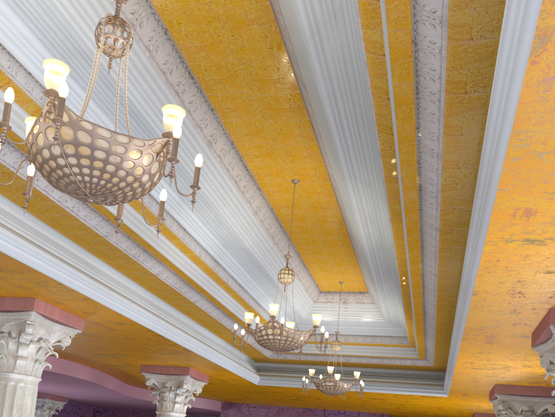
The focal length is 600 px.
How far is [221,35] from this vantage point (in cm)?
528

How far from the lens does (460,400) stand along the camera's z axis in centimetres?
1197

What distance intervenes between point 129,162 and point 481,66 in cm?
191

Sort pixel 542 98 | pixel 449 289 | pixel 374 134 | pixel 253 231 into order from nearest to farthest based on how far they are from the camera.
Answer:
pixel 542 98 → pixel 374 134 → pixel 449 289 → pixel 253 231

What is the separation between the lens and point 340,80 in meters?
4.81

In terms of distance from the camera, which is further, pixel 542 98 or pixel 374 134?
pixel 374 134

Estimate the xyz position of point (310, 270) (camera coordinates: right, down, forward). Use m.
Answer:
(0.57, 1.05, 10.44)

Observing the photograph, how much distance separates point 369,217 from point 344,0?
330 centimetres

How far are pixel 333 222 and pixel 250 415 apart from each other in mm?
10470

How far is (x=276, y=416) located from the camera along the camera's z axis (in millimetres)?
16834

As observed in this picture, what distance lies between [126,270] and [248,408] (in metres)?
11.0

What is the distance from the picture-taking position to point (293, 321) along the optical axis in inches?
466

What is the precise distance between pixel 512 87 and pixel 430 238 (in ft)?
10.4

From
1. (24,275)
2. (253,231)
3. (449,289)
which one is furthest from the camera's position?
(253,231)

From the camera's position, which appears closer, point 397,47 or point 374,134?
point 397,47

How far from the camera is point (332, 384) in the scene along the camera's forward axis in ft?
32.4

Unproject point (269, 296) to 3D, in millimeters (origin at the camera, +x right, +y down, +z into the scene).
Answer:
(-137, 1482, 10284)

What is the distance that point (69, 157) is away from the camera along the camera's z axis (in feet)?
9.54

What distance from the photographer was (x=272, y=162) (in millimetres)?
7092

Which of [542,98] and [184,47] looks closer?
[542,98]

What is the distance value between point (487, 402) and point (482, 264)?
8.46 metres

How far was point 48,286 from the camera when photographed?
6280 millimetres

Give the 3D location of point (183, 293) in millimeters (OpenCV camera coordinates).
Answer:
(-1303, 1141, 8250)
